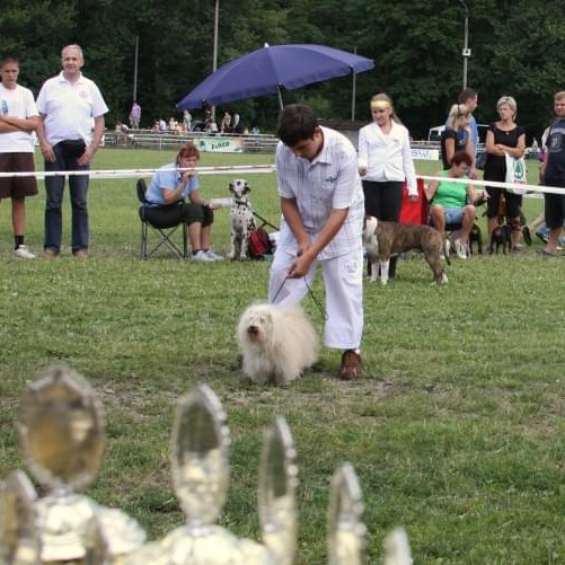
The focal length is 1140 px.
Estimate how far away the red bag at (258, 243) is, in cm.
1252.3
